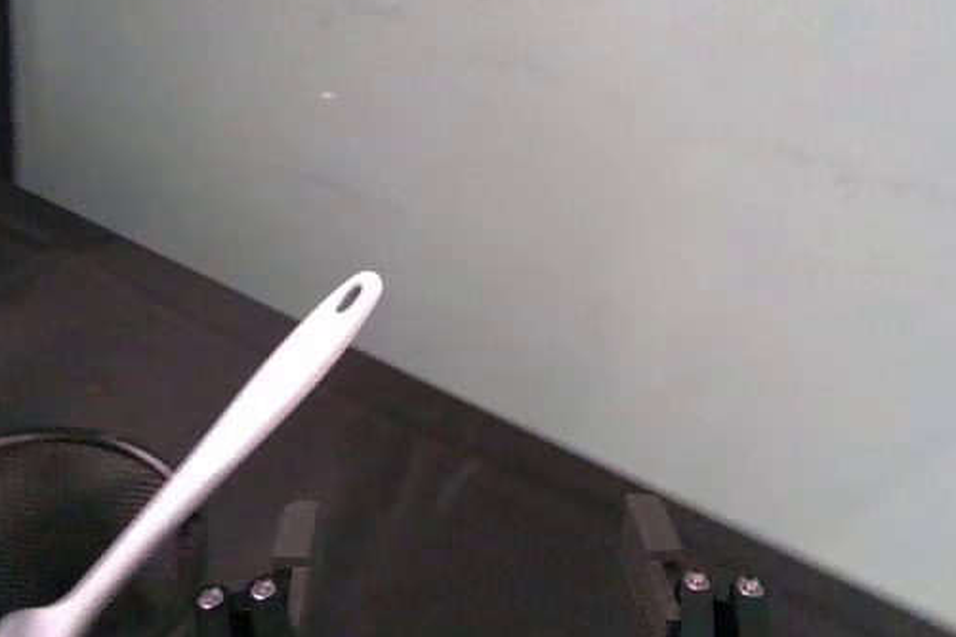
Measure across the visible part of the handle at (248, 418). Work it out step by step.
True size ~ 12.7 cm
Opposite edges: (76, 611), (377, 276)
Apparent size = sqrt((377 - 76)**2 + (611 - 276)**2) = 450 px
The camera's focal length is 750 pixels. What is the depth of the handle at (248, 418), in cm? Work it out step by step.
Depth = focal length * true size / apparent size = 750 * 12.7 / 450 = 21.2 cm
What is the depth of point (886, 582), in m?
0.748
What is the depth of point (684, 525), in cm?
41.1
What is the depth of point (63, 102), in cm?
89.4
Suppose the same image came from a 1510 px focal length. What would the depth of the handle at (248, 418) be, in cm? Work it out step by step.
Depth = focal length * true size / apparent size = 1510 * 12.7 / 450 = 42.6 cm
